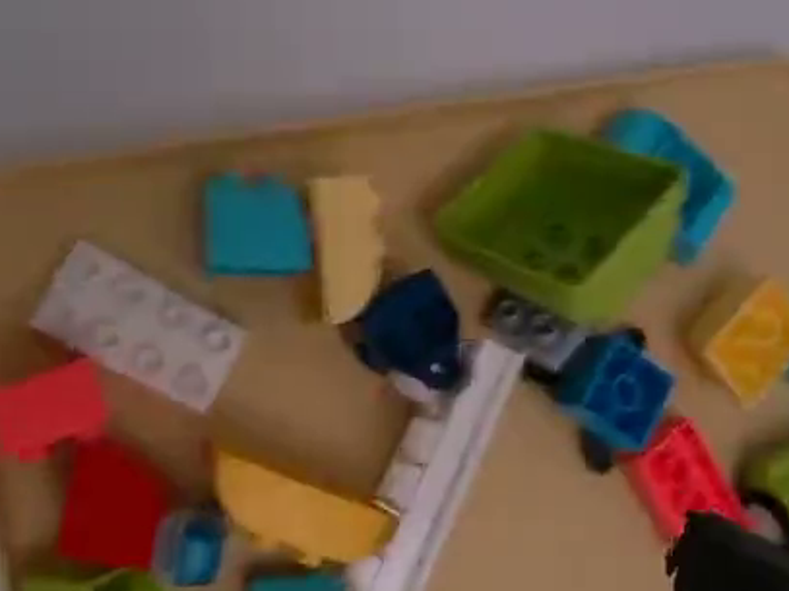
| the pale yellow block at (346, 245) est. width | 0.024m |
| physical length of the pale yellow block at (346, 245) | 0.046m |
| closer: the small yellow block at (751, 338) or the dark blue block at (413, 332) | the dark blue block |
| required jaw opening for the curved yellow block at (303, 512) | 0.022m |
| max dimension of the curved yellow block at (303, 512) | 0.059m |
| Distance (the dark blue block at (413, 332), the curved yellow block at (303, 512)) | 0.069m |
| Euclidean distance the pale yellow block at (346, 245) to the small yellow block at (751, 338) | 0.179m |
